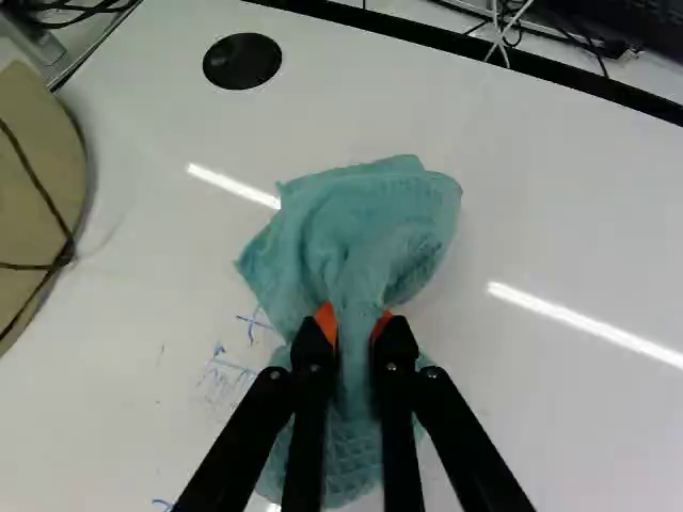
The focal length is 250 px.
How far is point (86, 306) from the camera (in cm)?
21.0
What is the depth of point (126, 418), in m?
0.186
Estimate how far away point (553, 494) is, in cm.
17.2
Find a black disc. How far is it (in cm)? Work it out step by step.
Position in the image: (242, 61)
Edge pixels: (203, 61), (281, 61)
Apparent span = 281 − 203 = 78 px
Real span ≈ 9.0 cm
Depth = focal length × real span ÷ apparent span = 250 × 9.0 ÷ 78 = 28.8 cm
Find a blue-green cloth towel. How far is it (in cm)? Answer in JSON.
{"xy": [316, 261], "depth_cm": 15.3}
